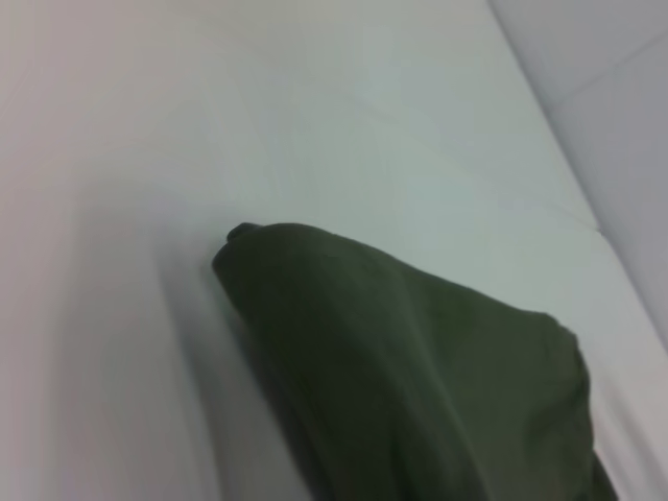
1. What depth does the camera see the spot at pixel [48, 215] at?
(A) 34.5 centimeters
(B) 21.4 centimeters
B
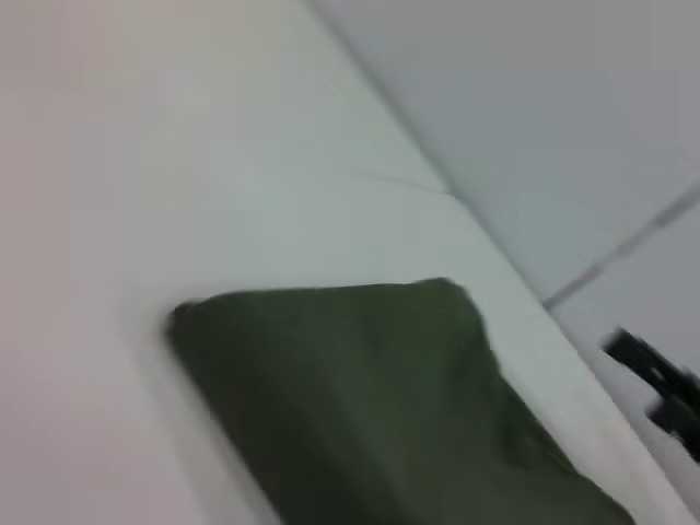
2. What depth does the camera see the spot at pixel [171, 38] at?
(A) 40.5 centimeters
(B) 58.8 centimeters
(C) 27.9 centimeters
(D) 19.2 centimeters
B
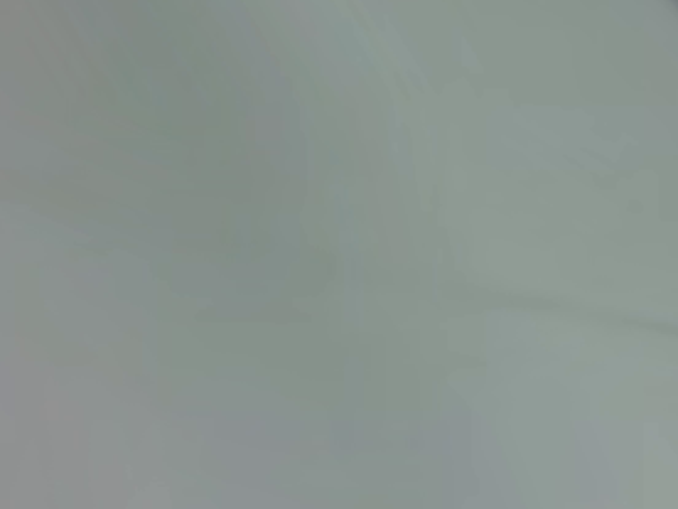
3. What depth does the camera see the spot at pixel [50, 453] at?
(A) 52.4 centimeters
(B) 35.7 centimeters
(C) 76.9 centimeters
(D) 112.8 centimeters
B
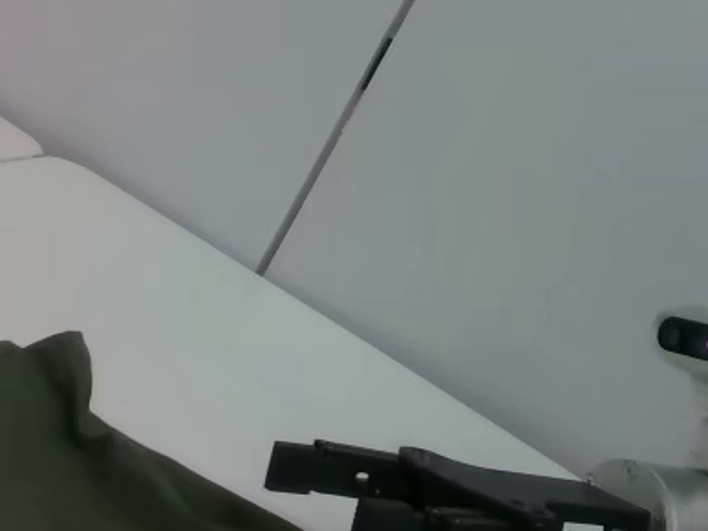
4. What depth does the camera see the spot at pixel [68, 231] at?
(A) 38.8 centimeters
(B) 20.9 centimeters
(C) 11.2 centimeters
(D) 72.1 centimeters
D
